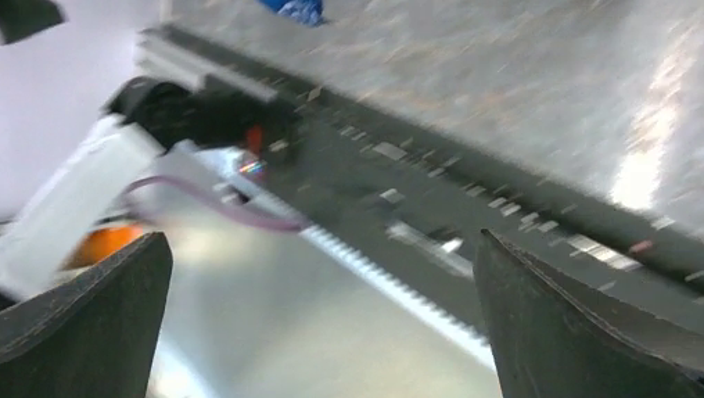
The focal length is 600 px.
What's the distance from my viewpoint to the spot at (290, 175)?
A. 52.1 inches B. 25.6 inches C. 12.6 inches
B. 25.6 inches
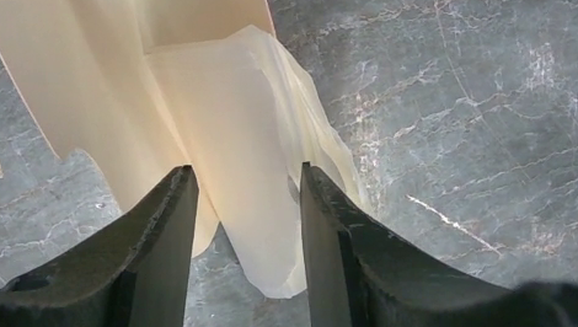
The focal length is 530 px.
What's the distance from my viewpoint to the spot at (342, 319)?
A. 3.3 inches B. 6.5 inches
A. 3.3 inches
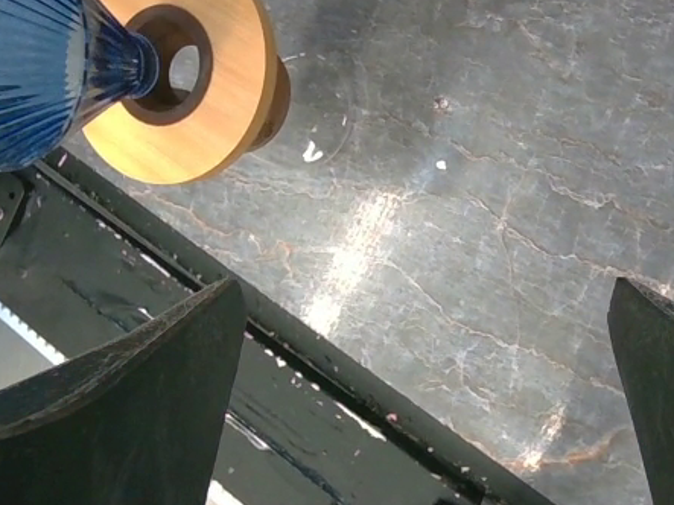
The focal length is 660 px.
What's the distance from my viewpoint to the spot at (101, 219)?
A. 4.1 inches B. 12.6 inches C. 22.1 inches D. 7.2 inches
C. 22.1 inches
